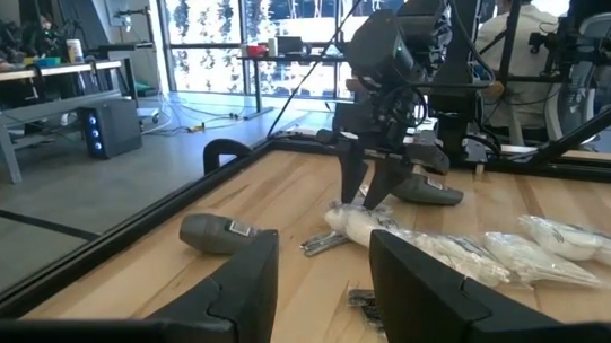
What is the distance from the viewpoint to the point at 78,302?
1.138ft

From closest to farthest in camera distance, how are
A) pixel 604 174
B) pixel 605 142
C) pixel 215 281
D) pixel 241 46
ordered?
pixel 215 281 → pixel 604 174 → pixel 605 142 → pixel 241 46

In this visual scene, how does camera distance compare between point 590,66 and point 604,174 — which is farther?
point 590,66

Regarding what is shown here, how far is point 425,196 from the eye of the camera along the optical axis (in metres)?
0.54

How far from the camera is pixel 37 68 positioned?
2.95 meters

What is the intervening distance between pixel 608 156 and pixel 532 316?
0.85 meters

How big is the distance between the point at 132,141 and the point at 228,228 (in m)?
3.65

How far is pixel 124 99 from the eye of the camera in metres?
3.51

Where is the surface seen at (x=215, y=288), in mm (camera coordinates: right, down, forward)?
(-17, 22, 67)

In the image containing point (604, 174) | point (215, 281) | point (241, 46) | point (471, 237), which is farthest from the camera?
point (241, 46)

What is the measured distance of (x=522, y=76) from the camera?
1.85 metres

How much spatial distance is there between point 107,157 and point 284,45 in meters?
2.35

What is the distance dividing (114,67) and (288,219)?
148.56 inches

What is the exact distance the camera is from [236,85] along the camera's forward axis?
5011 mm

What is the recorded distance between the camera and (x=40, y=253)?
1.95m

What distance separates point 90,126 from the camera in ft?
10.96

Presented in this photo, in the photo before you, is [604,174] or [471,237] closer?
[471,237]

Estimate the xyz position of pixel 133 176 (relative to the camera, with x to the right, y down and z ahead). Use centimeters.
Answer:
(-143.0, 4.3, 300.1)

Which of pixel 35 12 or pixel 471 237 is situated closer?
pixel 471 237

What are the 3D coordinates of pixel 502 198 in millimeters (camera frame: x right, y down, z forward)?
(299, 41, 560)

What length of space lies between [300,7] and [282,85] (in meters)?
0.96

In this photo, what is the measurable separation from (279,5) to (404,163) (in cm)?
458.8

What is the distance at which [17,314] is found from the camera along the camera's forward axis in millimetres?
327
